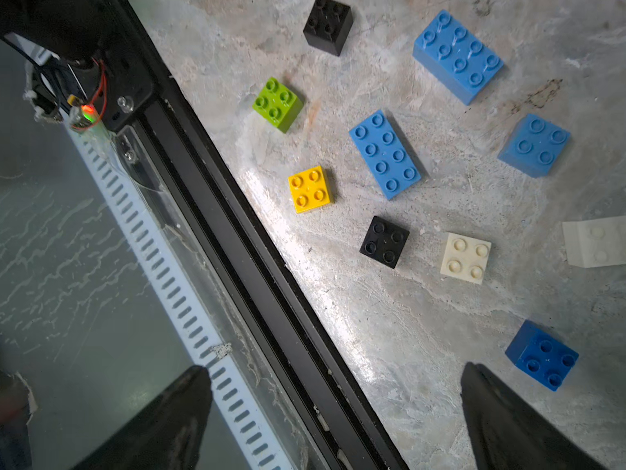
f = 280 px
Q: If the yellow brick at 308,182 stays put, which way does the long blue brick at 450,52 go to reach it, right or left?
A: left
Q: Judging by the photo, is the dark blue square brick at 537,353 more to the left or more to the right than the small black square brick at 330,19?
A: right
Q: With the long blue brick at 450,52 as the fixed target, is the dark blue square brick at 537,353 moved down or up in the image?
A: up
